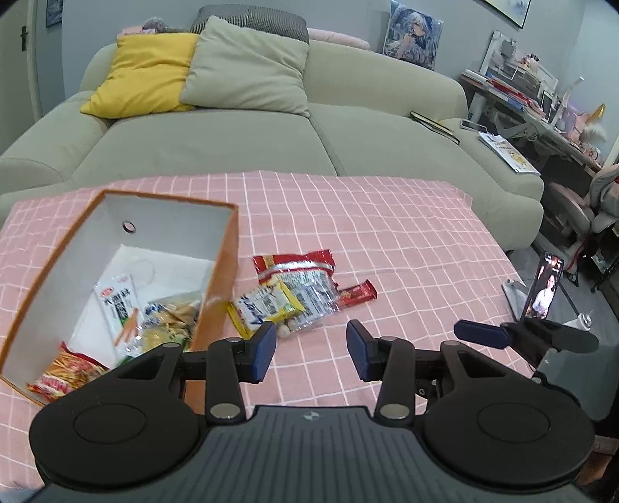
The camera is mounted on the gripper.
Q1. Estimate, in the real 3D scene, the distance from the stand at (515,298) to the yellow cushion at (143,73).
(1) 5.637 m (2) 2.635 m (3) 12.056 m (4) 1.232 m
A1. 4

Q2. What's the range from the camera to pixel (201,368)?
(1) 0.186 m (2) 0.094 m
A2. 2

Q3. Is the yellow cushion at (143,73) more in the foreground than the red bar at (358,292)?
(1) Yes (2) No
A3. 2

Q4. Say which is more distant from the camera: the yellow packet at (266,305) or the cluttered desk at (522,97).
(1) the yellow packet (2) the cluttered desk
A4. 2

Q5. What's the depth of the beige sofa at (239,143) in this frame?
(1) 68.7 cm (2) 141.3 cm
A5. 1

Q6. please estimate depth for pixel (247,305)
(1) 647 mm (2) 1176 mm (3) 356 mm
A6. 3

